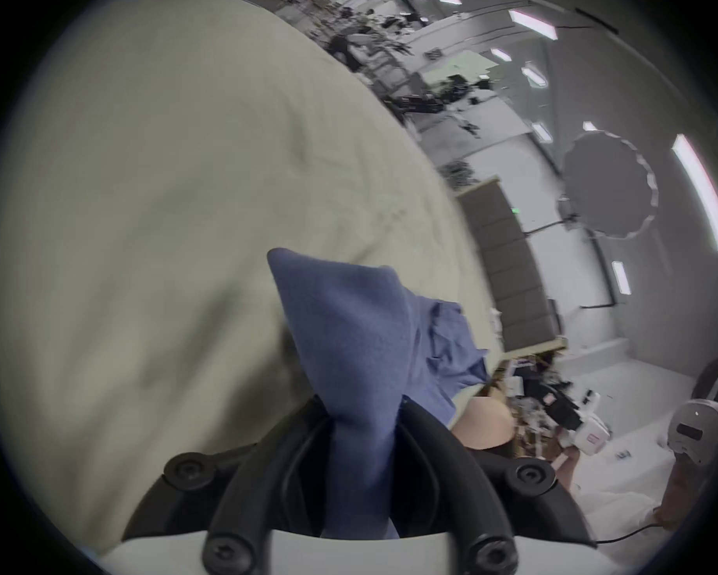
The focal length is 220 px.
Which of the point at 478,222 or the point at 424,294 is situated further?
the point at 478,222

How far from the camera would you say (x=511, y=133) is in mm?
1998

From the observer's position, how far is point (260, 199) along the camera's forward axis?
0.16 m

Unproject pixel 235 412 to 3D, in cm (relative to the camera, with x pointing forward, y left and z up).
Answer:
(10.3, 7.2, -7.2)

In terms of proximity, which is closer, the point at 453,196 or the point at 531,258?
the point at 531,258

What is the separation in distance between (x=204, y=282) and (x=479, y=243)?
59.86 inches

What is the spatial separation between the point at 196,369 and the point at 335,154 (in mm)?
302

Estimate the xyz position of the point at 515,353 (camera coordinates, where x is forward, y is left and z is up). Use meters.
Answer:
(1.069, -0.931, -0.394)

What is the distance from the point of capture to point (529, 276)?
107.5 centimetres

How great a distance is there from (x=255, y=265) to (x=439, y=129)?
3887mm

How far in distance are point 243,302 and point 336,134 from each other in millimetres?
316

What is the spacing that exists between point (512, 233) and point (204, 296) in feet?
5.07

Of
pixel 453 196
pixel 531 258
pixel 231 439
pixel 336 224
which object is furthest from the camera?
pixel 453 196

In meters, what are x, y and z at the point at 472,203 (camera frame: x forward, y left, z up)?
(1.378, -0.807, 0.606)

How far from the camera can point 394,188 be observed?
0.42m

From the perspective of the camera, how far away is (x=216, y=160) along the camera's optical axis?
135 mm

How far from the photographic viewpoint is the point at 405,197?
1.478ft

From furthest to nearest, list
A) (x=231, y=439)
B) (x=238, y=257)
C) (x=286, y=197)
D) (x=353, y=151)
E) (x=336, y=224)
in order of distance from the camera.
1. (x=353, y=151)
2. (x=336, y=224)
3. (x=286, y=197)
4. (x=238, y=257)
5. (x=231, y=439)

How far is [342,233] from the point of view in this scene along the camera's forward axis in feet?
0.76

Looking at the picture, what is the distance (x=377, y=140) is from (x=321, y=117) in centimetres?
22.7

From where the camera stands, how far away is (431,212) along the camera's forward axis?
23.40 inches

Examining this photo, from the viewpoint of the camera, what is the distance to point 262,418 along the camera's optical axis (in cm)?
11.3

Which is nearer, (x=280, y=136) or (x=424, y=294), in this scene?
(x=280, y=136)
